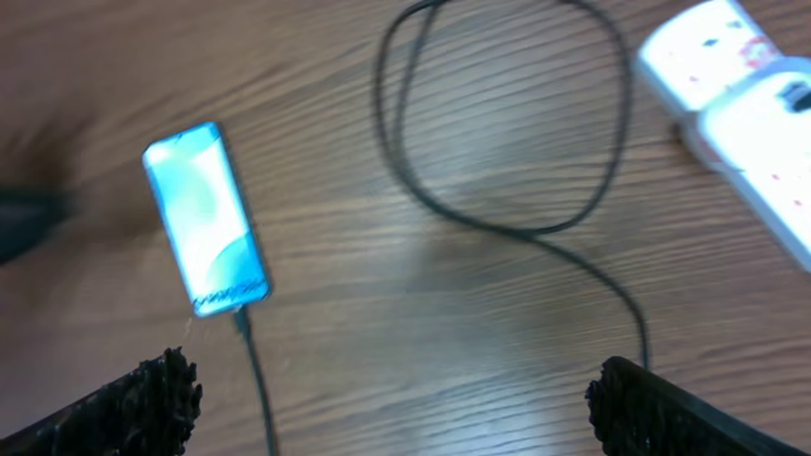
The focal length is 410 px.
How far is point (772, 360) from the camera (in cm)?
30.2
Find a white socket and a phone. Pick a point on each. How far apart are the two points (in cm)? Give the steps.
White socket: at (748, 88), depth: about 24.6 cm
Phone: at (205, 217), depth: about 35.2 cm
Gap across the image: about 38.5 cm
Depth gap = 35.2 - 24.6 = 10.6 cm
Total distance = sqrt(gap across the image^2 + depth gap^2) = sqrt(38.5^2 + 10.6^2) = 39.9 cm
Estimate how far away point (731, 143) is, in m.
0.249
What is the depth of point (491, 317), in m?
0.331
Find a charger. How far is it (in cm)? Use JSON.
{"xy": [507, 228], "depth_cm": 32.4}
